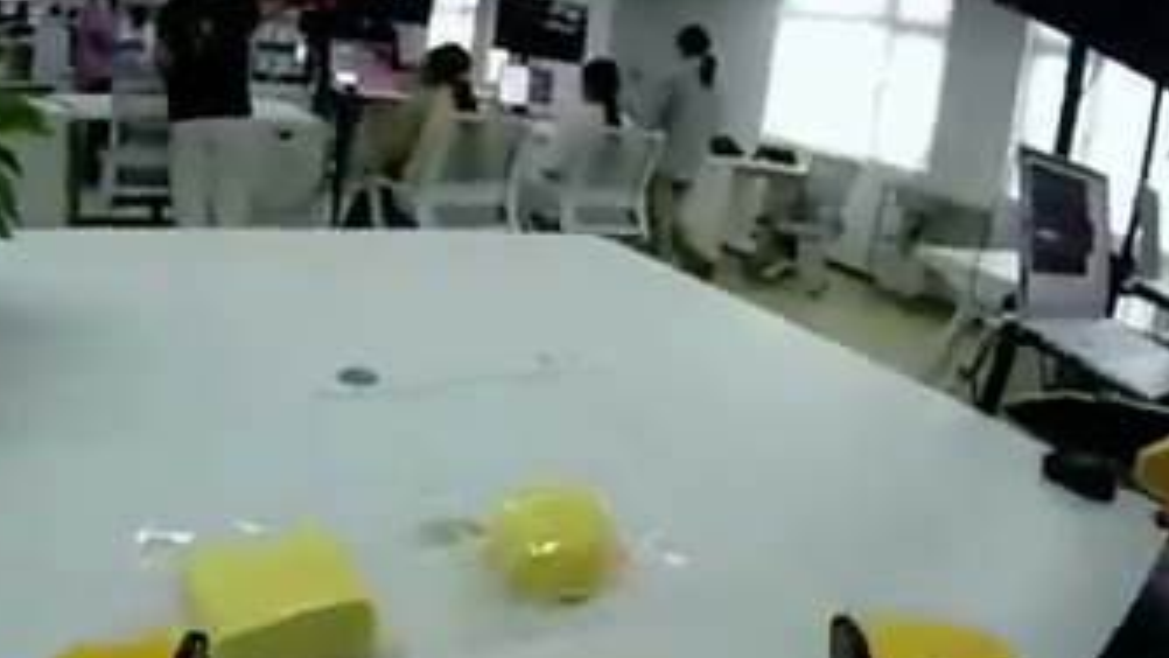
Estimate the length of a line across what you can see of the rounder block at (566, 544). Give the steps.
Physical span ≈ 8.5 cm
Endpoints: (481, 544), (617, 544)
Apparent span = 617 - 481 = 136 px
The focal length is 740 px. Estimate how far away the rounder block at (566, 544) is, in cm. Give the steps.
Distance = focal length * physical span / apparent span = 740 * 8.5 / 136 = 46.2 cm
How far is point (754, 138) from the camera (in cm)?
600.9
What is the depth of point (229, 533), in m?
0.431
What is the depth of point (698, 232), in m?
4.573
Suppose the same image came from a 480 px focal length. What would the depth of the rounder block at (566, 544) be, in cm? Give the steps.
Distance = focal length * physical span / apparent span = 480 * 8.5 / 136 = 30.0 cm
